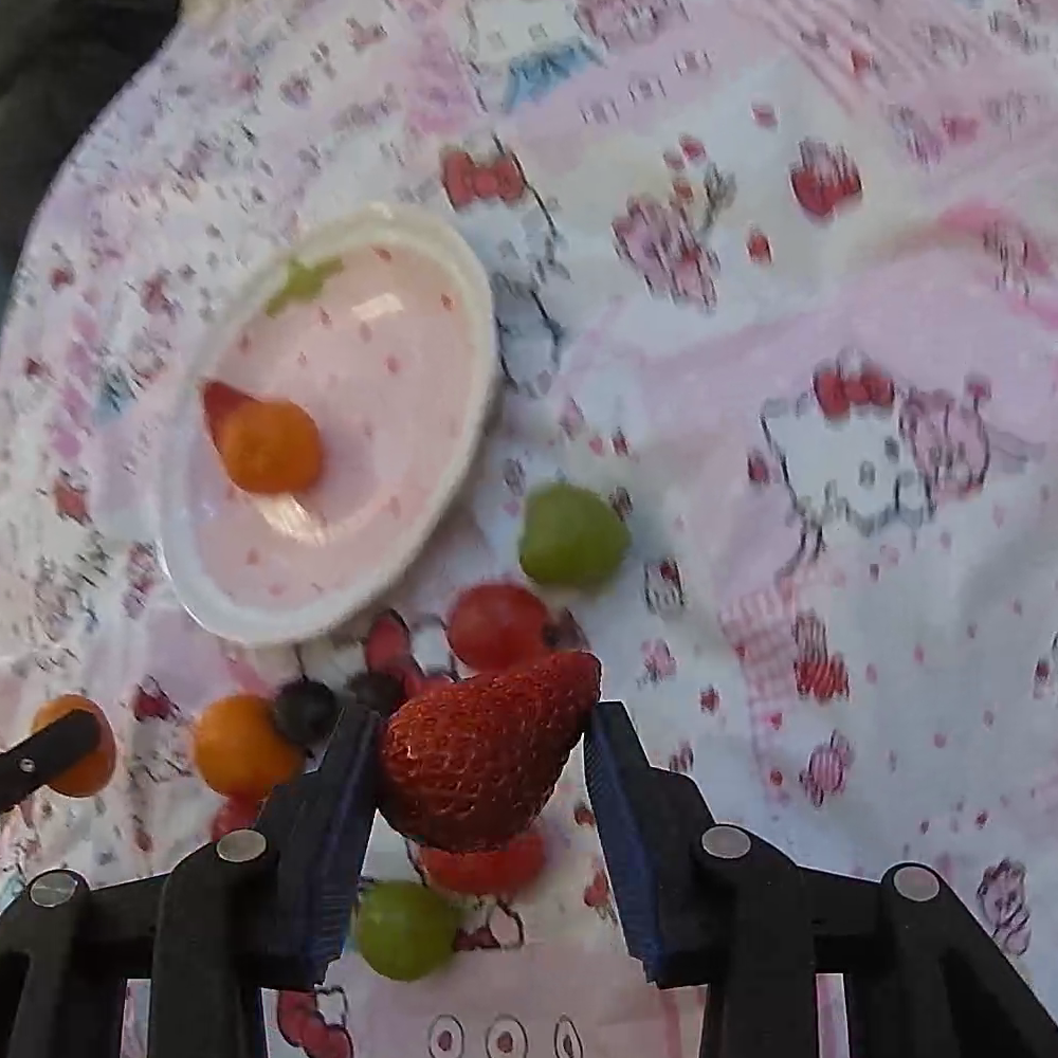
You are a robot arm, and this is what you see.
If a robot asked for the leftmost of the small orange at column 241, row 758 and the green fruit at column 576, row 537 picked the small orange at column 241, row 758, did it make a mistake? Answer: no
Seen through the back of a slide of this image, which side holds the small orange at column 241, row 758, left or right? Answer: right
